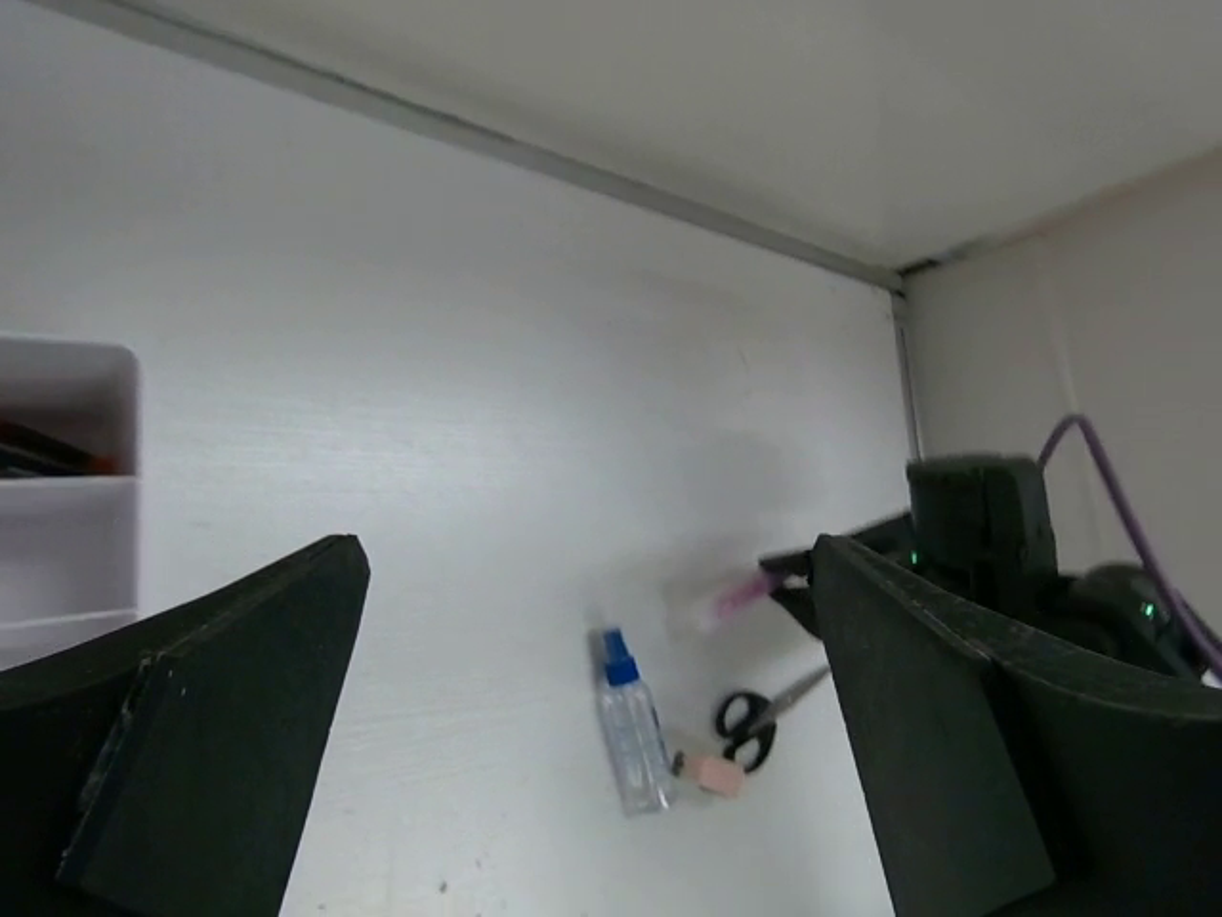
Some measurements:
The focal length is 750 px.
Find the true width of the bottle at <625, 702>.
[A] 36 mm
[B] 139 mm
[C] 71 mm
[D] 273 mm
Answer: A
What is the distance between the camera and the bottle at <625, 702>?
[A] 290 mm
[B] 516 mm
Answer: B
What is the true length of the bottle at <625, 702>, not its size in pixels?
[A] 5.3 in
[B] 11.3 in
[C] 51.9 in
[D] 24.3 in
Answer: A
